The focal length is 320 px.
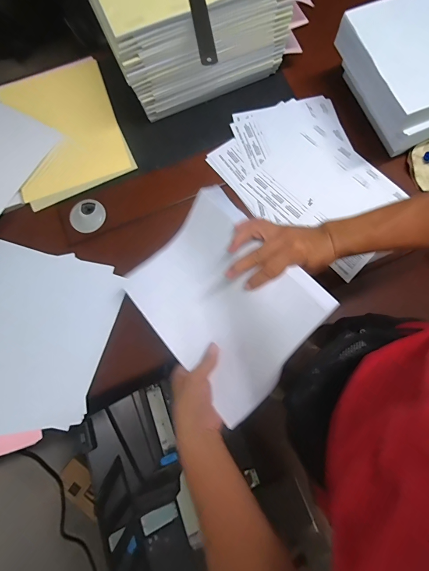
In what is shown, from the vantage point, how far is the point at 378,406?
307 millimetres

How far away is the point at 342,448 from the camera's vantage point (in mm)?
332

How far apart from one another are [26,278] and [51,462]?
0.647 metres

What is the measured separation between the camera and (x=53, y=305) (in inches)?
23.55

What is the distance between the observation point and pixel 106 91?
0.643 m

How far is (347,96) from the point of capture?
0.613 metres

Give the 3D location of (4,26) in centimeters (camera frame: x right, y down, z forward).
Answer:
(-96.6, -120.0, 135.1)

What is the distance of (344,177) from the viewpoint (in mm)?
595

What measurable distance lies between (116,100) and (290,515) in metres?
1.047

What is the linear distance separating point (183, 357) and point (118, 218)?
11.85 inches

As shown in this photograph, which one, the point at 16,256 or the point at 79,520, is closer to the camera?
the point at 16,256

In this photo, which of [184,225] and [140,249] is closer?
[184,225]

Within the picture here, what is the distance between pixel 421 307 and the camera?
132.7 cm

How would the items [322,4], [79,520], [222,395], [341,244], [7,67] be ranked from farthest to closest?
1. [7,67]
2. [79,520]
3. [322,4]
4. [222,395]
5. [341,244]

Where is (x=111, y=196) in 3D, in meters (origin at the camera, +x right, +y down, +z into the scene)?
(-0.200, -0.179, 0.612)

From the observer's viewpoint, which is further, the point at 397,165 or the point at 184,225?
the point at 397,165

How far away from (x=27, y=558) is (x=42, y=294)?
2.226 ft

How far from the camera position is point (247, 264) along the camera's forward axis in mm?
405

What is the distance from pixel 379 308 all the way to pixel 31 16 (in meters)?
2.049

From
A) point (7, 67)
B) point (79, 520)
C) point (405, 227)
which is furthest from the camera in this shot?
point (7, 67)

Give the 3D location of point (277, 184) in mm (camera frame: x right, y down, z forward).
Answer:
(127, -205, 600)

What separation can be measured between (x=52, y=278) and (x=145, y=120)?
36.4 cm

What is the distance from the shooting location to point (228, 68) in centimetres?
55.7
